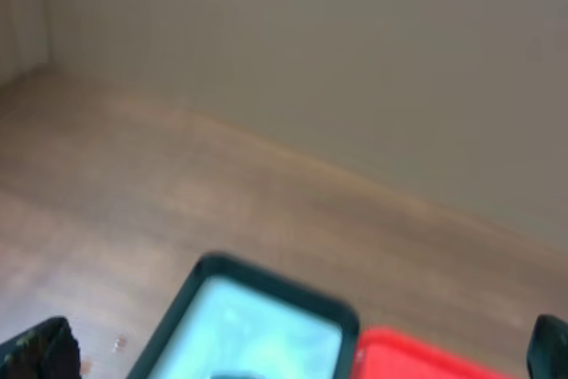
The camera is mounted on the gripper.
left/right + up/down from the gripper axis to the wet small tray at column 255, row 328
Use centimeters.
5.3 centimeters to the left; 28.3 centimeters down
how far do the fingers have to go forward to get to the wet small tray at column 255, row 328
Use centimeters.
29.5 centimeters
